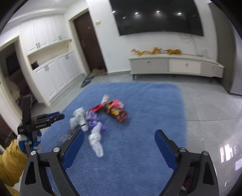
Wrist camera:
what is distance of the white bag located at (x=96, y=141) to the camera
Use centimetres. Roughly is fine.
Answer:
25 cm.
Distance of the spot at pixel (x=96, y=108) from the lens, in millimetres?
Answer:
382 mm.
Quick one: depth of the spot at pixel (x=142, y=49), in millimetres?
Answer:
1417 mm.
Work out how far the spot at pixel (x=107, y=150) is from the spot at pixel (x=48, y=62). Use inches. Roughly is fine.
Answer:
94 in.
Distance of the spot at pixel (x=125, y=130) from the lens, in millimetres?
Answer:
282 mm.
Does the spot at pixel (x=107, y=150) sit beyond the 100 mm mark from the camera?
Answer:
Yep.
